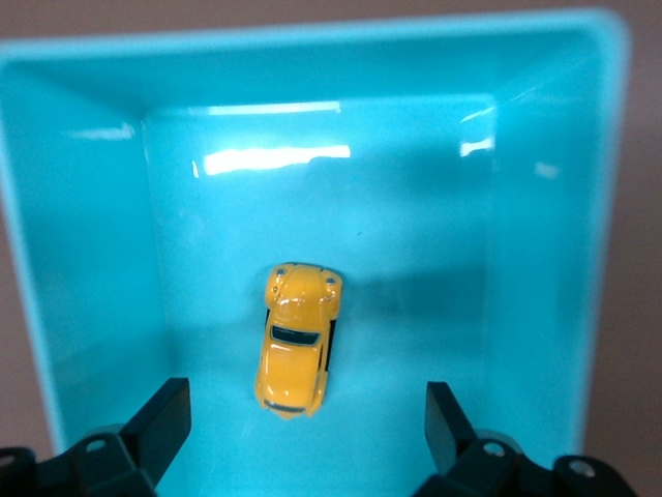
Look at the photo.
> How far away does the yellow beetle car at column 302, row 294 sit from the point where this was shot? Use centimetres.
24.8 cm
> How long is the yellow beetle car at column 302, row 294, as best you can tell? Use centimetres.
10.4 cm
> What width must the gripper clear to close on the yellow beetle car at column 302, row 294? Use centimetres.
4.2 cm
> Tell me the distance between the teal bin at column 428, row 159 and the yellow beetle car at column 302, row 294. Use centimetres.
11.3 cm
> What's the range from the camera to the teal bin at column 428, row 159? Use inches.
9.7 in
